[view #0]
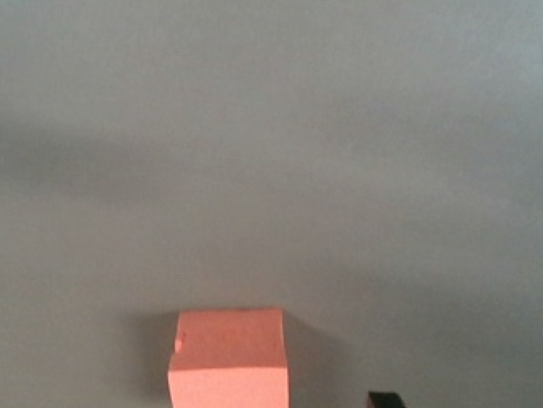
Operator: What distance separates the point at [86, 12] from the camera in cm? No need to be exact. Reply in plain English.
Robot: The image puts the point at [86, 12] at a depth of 32 cm.
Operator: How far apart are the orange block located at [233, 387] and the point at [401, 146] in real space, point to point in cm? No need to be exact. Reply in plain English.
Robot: The distance of the orange block located at [233, 387] from the point at [401, 146] is about 15 cm.
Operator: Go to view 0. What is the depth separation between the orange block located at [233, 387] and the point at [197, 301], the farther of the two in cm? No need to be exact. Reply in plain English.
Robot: The distance from the camera to the point at [197, 301] exceeds that to the orange block located at [233, 387] by 5 cm.
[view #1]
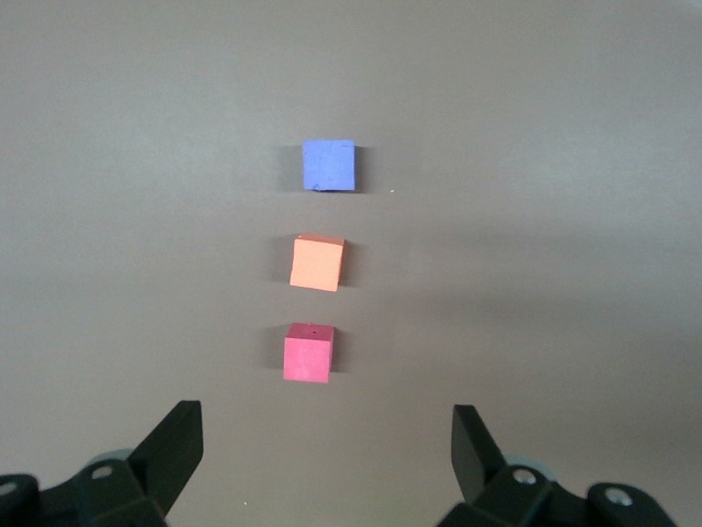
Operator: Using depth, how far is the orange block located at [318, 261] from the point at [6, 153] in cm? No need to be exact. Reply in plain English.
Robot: As the crow flies, the orange block located at [318, 261] to the point at [6, 153] is 46 cm.
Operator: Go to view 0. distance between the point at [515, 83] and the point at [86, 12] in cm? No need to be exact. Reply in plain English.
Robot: The distance from the point at [515, 83] to the point at [86, 12] is 22 cm.
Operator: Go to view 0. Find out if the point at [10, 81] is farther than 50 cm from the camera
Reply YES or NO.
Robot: NO
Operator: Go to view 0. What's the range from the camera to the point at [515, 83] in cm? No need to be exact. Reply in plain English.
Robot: The point at [515, 83] is at a depth of 34 cm.
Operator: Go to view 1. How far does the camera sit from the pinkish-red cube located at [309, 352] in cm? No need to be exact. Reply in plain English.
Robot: The pinkish-red cube located at [309, 352] appears at a camera distance of 56 cm.
